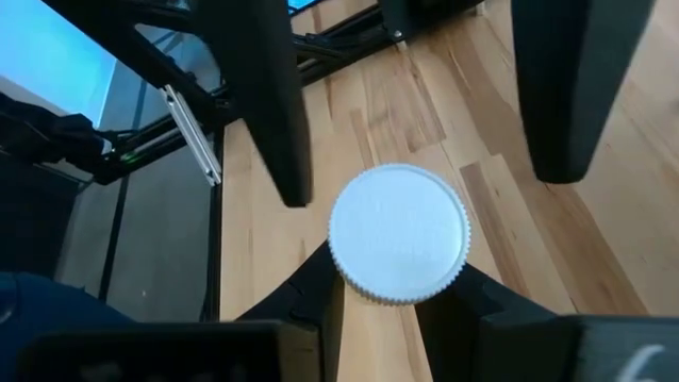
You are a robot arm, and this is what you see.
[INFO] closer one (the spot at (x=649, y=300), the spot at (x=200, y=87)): spot at (x=649, y=300)
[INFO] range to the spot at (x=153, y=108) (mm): 2416
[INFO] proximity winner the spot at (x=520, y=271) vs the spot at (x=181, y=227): spot at (x=520, y=271)
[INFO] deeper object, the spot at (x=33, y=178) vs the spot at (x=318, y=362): spot at (x=33, y=178)
